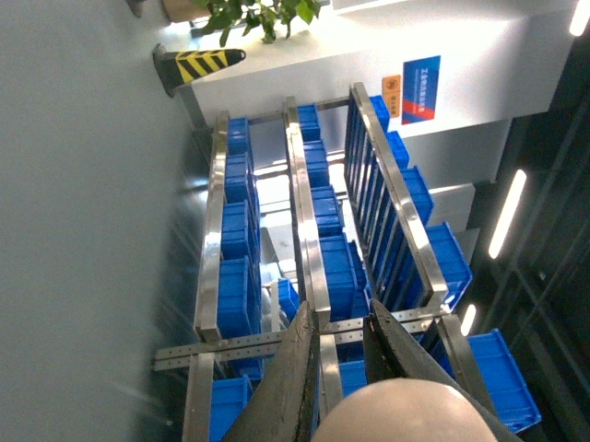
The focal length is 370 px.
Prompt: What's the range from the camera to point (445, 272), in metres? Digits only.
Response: 1.851

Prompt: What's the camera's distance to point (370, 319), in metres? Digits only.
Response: 0.090

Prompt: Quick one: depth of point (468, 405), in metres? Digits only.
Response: 0.065

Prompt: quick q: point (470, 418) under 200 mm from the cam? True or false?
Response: True

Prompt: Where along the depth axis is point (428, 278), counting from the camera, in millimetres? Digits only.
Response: 1786

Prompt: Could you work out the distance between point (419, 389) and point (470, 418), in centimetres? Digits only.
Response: 0.9

